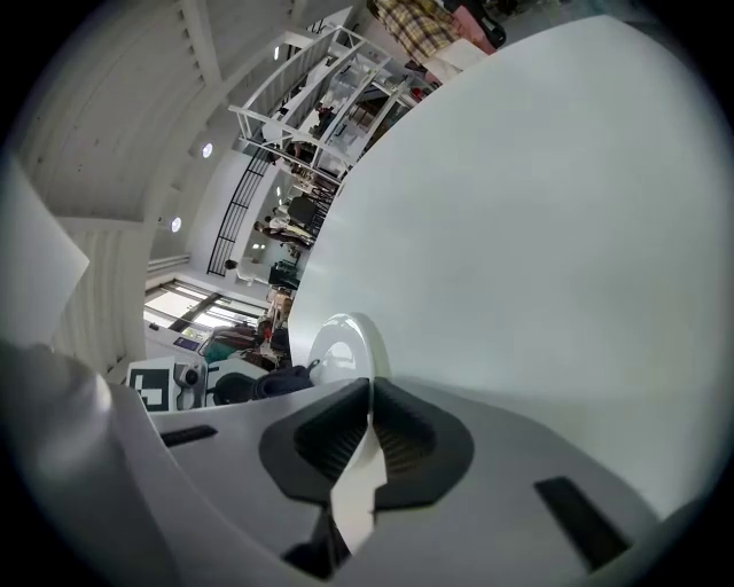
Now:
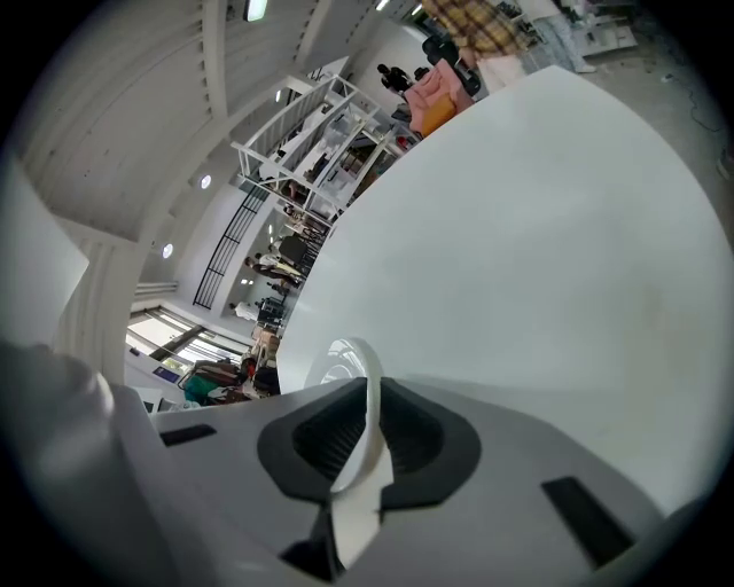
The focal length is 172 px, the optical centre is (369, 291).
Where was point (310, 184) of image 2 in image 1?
[316, 140]
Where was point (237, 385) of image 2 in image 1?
[255, 347]
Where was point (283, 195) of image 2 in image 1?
[289, 155]
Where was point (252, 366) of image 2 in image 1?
[269, 328]
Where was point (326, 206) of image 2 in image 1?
[335, 163]
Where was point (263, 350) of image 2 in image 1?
[278, 312]
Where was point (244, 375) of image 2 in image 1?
[261, 337]
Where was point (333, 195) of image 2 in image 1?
[342, 150]
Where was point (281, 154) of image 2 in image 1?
[284, 111]
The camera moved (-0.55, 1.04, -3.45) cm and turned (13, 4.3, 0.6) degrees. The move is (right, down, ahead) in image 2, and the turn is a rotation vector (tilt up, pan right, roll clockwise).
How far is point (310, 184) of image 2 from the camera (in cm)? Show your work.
In image 1: (316, 140)
Lens distortion: too large to triangulate
Depth ≈ 161.5 cm
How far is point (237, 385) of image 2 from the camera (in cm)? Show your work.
In image 1: (255, 347)
Lens distortion: too large to triangulate
Depth ≈ 218.6 cm
